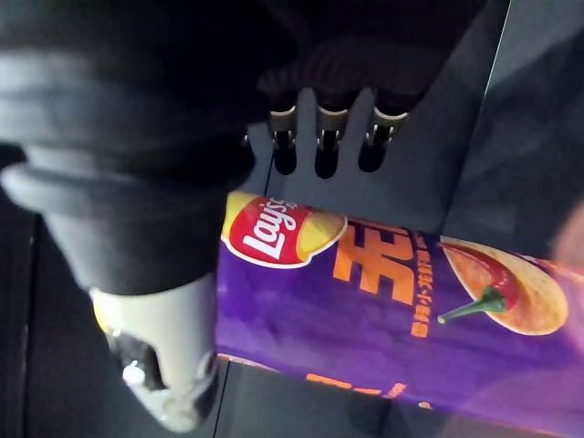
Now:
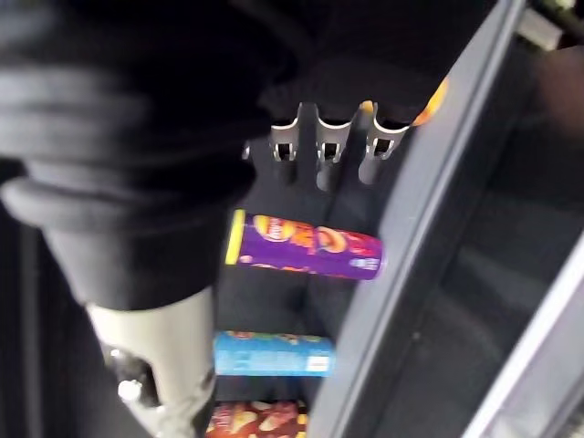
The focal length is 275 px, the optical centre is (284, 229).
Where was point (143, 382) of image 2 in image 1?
on the gripper
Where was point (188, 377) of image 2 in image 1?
on the gripper
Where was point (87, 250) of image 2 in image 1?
on the gripper
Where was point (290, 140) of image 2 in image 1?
moved
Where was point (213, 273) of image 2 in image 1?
on the gripper
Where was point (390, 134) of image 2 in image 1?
on the gripper
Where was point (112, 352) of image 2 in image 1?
on the gripper
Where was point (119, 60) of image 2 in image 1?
on the gripper
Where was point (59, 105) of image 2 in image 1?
on the gripper
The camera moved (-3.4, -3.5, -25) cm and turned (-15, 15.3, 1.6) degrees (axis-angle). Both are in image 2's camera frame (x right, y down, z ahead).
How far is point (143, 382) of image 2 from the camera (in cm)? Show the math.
Same point in image 1: it moves with the camera, so can't triangulate
Estimated depth ≈ 7.2 cm
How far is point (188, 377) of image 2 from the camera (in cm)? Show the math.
Same point in image 1: it moves with the camera, so can't triangulate
Estimated depth ≈ 7.7 cm
